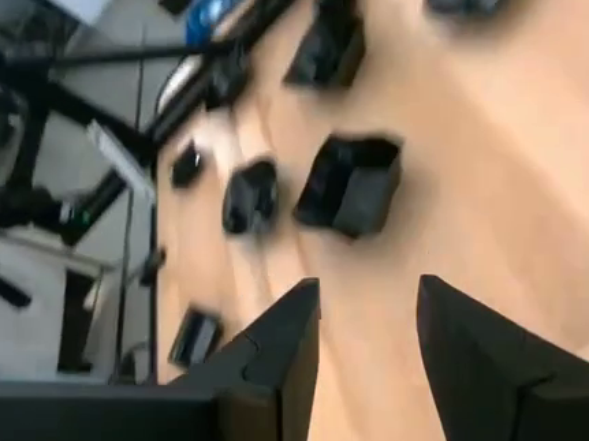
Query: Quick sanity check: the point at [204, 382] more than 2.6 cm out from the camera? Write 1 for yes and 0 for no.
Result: 1
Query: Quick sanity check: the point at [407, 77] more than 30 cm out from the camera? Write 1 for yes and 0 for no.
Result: 1
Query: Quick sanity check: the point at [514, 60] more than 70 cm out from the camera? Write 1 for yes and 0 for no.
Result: 0
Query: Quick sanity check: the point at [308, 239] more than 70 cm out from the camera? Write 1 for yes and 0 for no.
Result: 0
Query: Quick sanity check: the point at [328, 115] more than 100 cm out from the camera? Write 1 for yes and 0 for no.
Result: 0
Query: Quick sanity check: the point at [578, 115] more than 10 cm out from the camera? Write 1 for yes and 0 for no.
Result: 1
